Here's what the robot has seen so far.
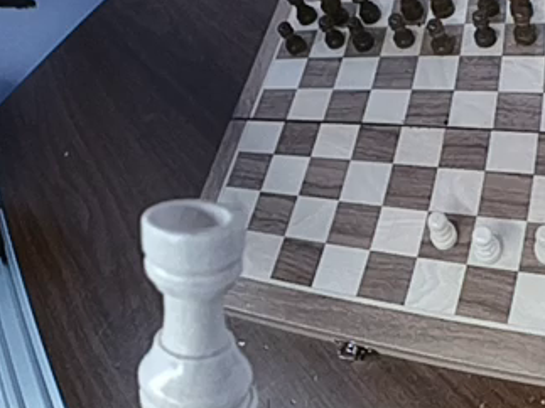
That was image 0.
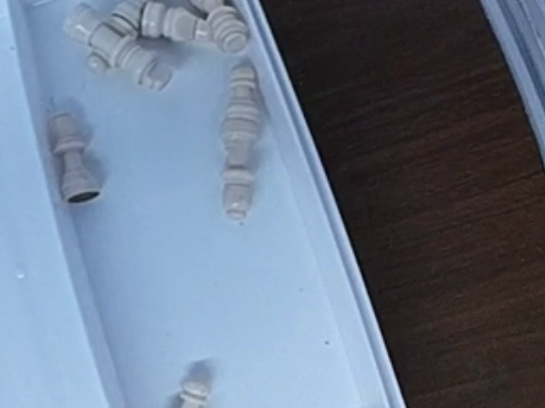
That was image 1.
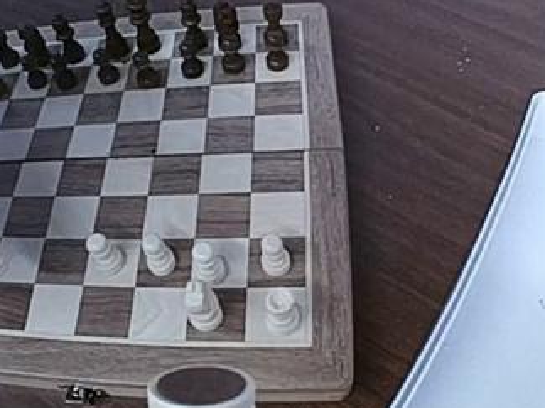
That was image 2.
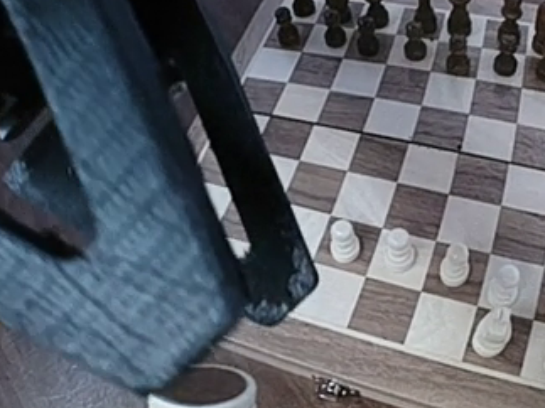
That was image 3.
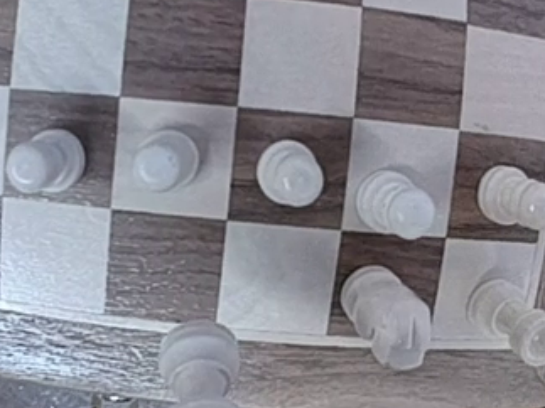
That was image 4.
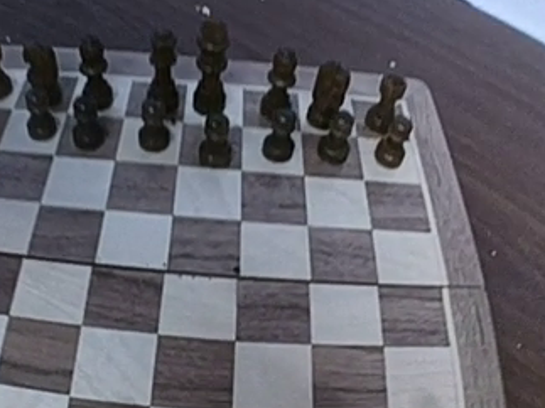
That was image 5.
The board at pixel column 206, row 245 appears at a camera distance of 24.7 centimetres.
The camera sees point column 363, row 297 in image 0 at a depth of 33.5 centimetres.
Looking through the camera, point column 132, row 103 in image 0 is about 56.2 centimetres away.
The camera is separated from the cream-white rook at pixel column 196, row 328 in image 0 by 7.6 centimetres.
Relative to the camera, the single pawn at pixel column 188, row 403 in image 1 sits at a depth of 23.4 centimetres.
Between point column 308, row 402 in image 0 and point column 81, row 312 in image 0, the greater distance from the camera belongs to point column 81, row 312 in image 0.
